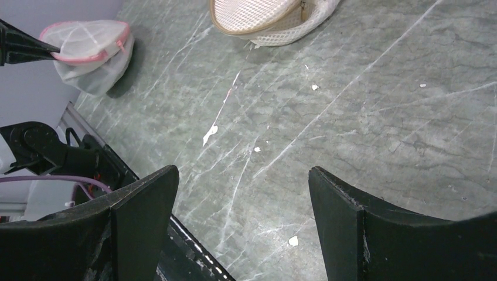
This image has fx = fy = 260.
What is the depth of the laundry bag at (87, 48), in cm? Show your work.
Real size: about 13.3 cm
Opposite edges: (86, 21), (89, 93)
Apparent size = sqrt((89 - 86)^2 + (93 - 21)^2) = 72 px
Distance = focal length * real size / apparent size = 260 * 13.3 / 72 = 48.0 cm
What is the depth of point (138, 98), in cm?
47.9
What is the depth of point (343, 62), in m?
0.264
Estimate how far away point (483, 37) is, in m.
0.202
